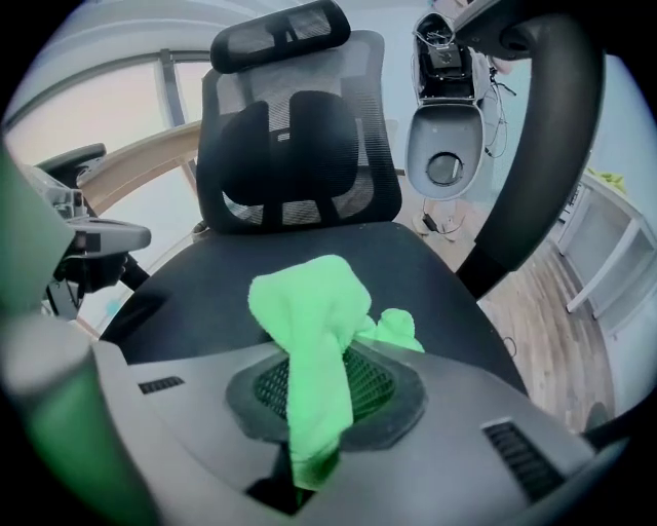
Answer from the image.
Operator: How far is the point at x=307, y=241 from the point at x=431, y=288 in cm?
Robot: 20.3 cm
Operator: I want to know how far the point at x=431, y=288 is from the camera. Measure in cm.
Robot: 13.5 cm
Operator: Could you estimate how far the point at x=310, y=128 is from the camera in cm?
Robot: 25.9 cm
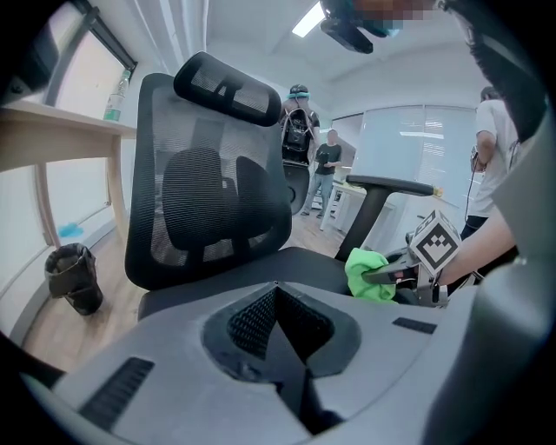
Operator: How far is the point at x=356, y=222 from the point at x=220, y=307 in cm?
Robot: 42.0 cm
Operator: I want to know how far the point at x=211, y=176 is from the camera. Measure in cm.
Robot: 28.9 cm
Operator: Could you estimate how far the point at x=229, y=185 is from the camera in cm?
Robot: 32.5 cm
